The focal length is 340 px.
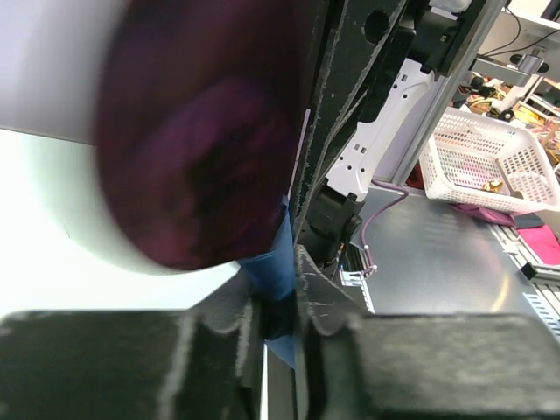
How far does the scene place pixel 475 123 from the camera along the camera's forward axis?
1005 millimetres

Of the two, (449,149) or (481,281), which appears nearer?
(481,281)

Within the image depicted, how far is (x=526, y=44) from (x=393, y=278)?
65.4 cm

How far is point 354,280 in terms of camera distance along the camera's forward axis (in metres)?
0.58

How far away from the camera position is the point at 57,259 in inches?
18.62

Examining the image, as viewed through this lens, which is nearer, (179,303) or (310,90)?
(310,90)

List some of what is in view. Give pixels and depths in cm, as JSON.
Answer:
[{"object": "white basket", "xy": [499, 157], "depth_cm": 105.6}]

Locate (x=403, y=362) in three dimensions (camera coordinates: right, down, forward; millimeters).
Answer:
(11, 14, 32)

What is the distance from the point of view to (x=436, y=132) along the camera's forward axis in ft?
3.35

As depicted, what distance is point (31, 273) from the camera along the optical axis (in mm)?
447

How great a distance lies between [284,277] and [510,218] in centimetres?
96.2

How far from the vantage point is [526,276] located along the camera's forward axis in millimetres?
709

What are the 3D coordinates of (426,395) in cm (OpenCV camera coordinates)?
(1.3, 1.6, 3.0)

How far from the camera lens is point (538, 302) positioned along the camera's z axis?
65.4 cm

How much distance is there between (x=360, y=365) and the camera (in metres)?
0.04

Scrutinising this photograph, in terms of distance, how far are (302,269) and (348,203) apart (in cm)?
38.5

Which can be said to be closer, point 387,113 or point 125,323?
point 125,323

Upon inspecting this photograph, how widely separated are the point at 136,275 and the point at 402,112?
0.43 meters
